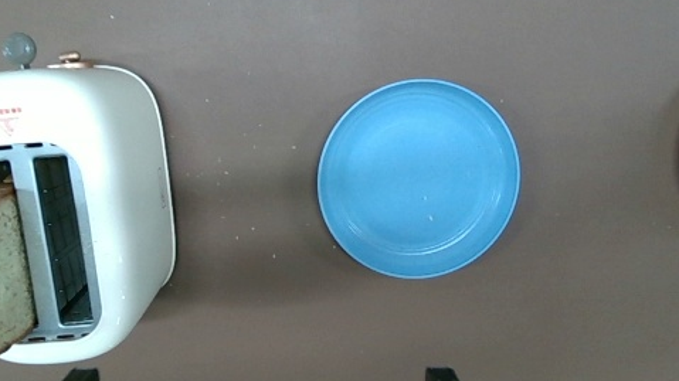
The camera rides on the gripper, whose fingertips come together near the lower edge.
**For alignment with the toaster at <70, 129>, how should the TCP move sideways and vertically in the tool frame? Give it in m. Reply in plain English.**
0.152 m to the left and 0.073 m up, then it's aligned.

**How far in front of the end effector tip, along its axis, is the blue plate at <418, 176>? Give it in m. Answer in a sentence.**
I'd say 0.392 m.

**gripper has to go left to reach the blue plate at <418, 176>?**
no

